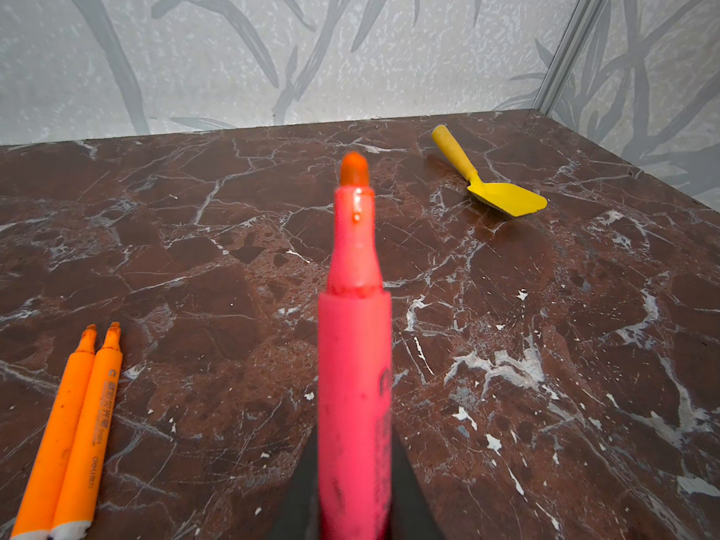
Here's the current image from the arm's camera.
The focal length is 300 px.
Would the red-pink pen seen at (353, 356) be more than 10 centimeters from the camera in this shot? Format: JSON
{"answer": false}
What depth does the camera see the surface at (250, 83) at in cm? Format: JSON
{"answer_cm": 47.0}
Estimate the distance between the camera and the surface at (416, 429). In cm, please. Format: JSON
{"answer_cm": 20.4}
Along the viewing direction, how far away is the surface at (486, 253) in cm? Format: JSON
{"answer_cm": 33.2}
